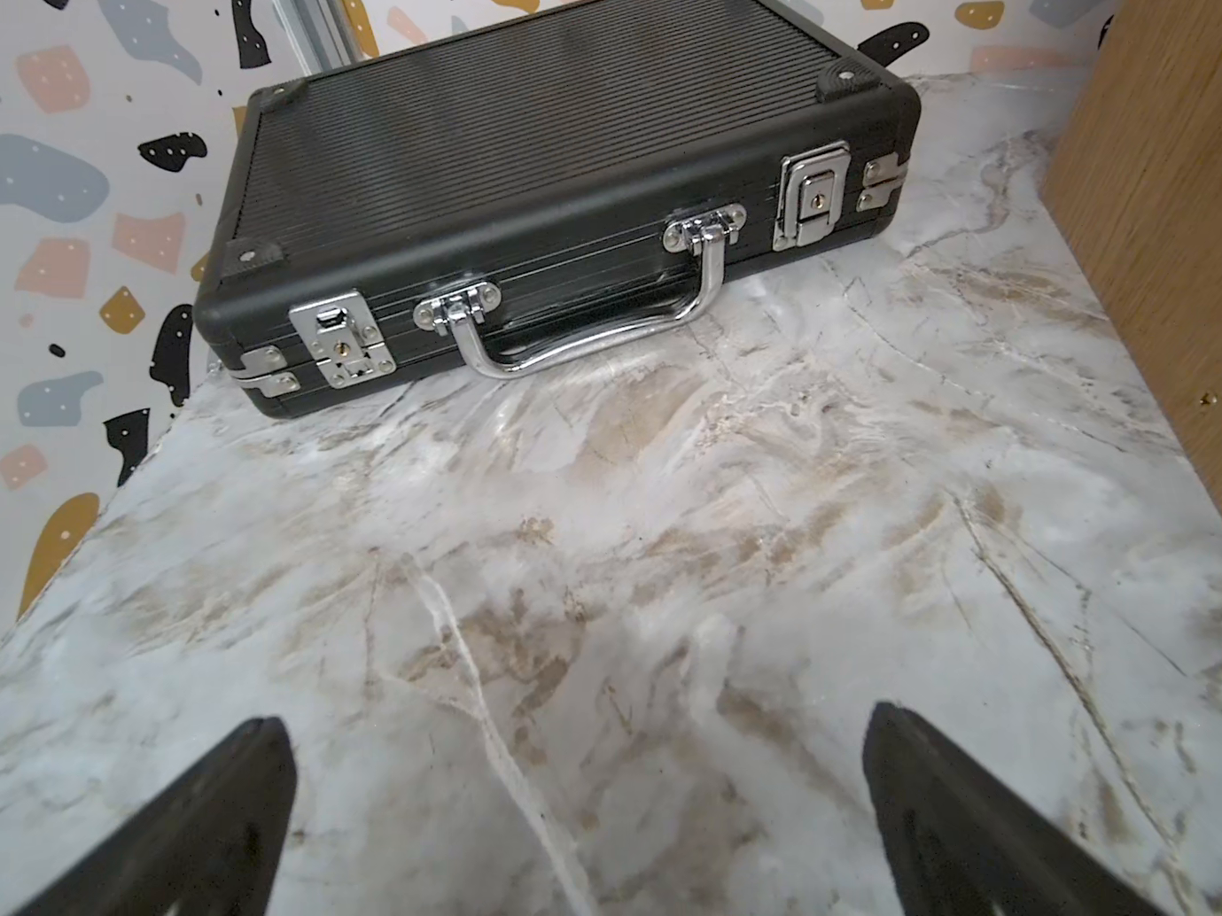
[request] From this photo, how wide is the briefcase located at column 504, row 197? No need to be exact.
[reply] 28 centimeters
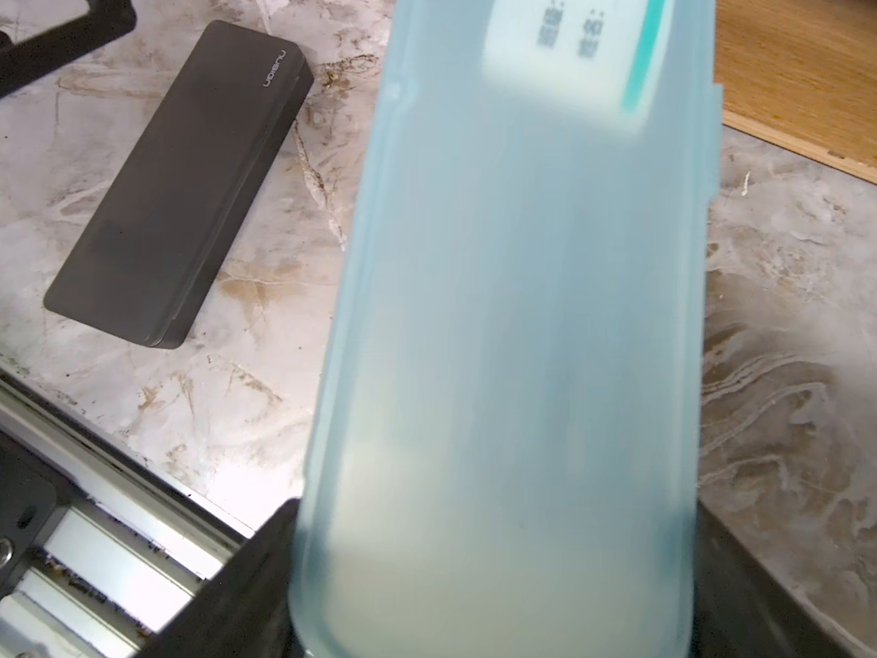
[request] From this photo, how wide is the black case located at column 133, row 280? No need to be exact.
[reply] 8 centimeters
